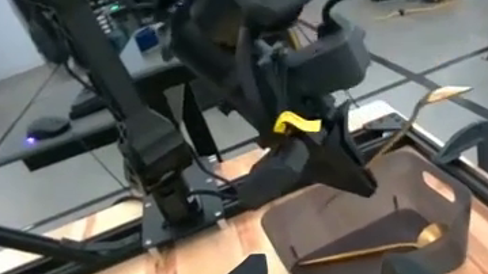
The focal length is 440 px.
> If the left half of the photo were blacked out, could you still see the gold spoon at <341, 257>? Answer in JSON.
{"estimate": "yes"}
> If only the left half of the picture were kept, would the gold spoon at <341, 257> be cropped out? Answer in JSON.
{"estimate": "yes"}
